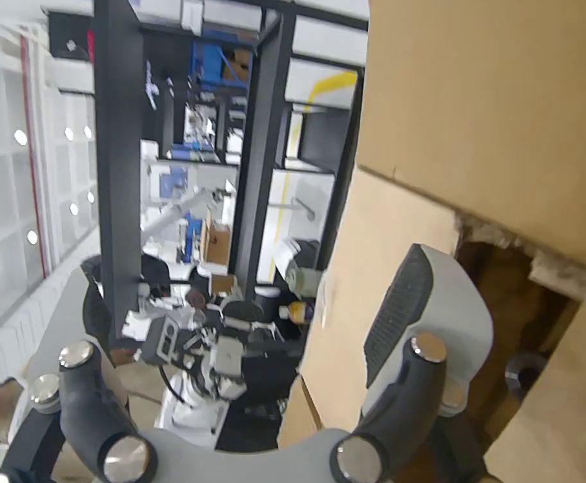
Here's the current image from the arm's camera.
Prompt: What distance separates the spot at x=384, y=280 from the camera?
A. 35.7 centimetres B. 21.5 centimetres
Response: B.

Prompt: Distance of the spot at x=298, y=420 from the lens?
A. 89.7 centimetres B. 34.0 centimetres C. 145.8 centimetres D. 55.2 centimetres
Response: B.

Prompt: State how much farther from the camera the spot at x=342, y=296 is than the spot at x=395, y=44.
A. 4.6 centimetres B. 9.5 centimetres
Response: B.

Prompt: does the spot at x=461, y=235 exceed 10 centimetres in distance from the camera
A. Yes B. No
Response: A.

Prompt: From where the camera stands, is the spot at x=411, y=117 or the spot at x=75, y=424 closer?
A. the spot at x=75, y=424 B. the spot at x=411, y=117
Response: A.

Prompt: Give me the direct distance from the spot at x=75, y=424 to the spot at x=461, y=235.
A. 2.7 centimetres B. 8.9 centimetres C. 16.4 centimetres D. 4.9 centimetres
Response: C.

